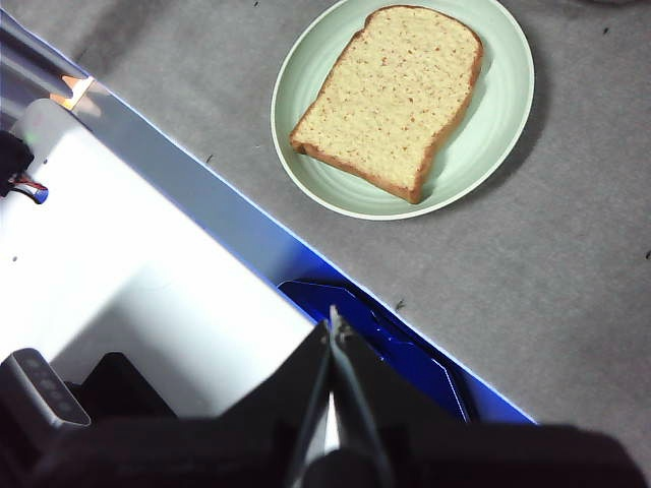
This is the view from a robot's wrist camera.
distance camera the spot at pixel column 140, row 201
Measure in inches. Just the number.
16.9
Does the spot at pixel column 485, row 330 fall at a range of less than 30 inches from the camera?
yes
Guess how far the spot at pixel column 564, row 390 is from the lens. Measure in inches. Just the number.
11.5
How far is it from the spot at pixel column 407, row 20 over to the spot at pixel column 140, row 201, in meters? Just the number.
0.282
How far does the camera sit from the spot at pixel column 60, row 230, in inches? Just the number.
17.8
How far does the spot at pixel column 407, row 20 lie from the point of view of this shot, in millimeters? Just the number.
365
